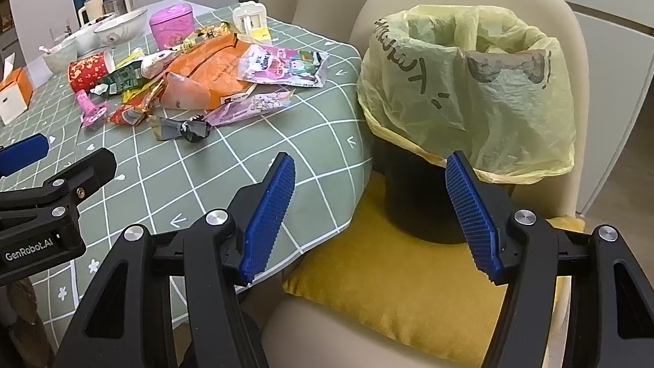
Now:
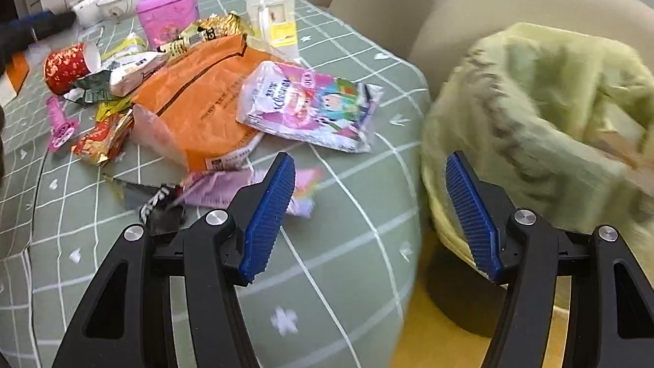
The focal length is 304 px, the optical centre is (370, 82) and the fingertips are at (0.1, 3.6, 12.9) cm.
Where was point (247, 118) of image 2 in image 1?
[244, 76]
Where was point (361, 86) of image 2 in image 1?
[315, 54]
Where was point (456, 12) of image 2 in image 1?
[378, 6]
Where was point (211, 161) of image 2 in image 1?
[224, 99]
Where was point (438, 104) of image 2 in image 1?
[364, 58]
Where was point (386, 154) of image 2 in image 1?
[333, 87]
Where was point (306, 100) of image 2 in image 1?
[281, 64]
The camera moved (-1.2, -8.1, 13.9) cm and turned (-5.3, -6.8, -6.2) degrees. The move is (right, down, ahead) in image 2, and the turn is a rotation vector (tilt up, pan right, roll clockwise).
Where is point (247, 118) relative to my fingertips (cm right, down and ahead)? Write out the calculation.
In image 1: (244, 76)
Lens distortion: small
Corrected for the turn = (244, 76) rotated by (5.3, 6.8, 6.2) degrees = (286, 37)
Shift in y = 37 - 118 = -81 px
Pixels from centre = 37 - 82 = -45 px
Depth = (focal length · move down - pixels from centre · move ahead) / shift = (304 · (-8.1) - (-45) · 13.9) / (-81) = (-2462.4 - (-625.5)) / (-81) = -1836.9 / (-81) = 22.7 cm
Right of the camera ≈ -9.8 cm
Down from the camera ≈ 2.9 cm
Offset = (right, down, depth) - fingertips = (-9.8, 2.9, 22.7) - (0.1, 3.6, 12.9) = (-9.9, -0.7, 9.8) cm
If I closed now, would that point be between the fingertips? no
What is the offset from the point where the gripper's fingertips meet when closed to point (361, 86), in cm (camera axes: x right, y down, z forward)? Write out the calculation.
In image 1: (315, 54)
Lens distortion: small
Corrected for the turn = (315, 54) rotated by (5.3, 6.8, 6.2) degrees = (356, 22)
Shift in y = 22 - 86 = -64 px
Pixels from centre = 22 - 82 = -60 px
Depth = (focal length · move down - pixels from centre · move ahead) / shift = (304 · (-8.1) - (-60) · 13.9) / (-64) = (-2462.4 - (-834)) / (-64) = -1628.4 / (-64) = 25.4 cm
Right of the camera = (x - centre x) · depth / focal length = (361 - 370) · 25.4 / 304 = -0.8 cm
Down from the camera = (y - centre y) · depth / focal length = (86 - 82) · 25.4 / 304 = 0.3 cm
Offset = (right, down, depth) - fingertips = (-0.8, 0.3, 25.4) - (0.1, 3.6, 12.9) = (-0.9, -3.3, 12.5) cm
If I closed now, would that point be between the fingertips? no
